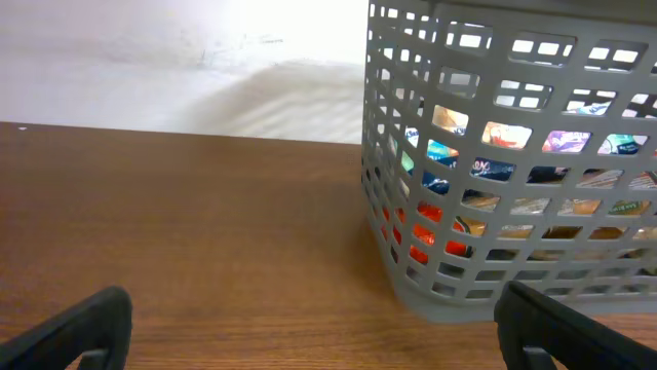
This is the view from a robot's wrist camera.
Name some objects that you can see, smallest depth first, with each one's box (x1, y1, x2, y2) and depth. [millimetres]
1. colorful snack package: [381, 203, 471, 264], 253 mm
2. gray plastic basket: [362, 0, 657, 322], 261 mm

